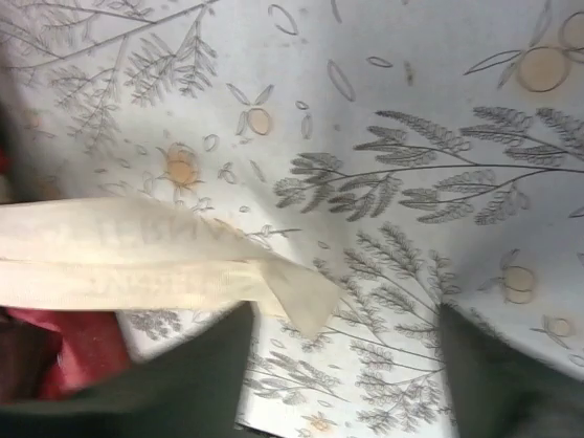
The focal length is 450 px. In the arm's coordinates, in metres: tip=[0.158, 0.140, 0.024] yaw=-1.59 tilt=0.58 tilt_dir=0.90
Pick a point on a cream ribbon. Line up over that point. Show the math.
Cream ribbon: pixel (110, 254)
Spot straight below the gripper: (372, 280)
Offset right in the picture: about -0.079 m
Offset up in the picture: about 0.013 m
Picture right, in the arm's axes = (cos(yaw), sin(yaw)) = (cos(-1.59), sin(-1.59)) = (-0.019, -1.000)
Picture up, in the arm's axes = (-sin(yaw), cos(yaw)) = (1.000, -0.019)
Move = offset right * picture right + offset up * picture up = -0.079 * (-0.019, -1.000) + 0.013 * (1.000, -0.019) = (0.015, 0.079) m
Target = tip + move = (0.158, 0.140) + (0.015, 0.079) = (0.173, 0.219) m
Distance to move = sqrt(0.015^2 + 0.079^2) = 0.080 m
Already lined up (within 0.02 m)? 0.080 >= 0.02, so no
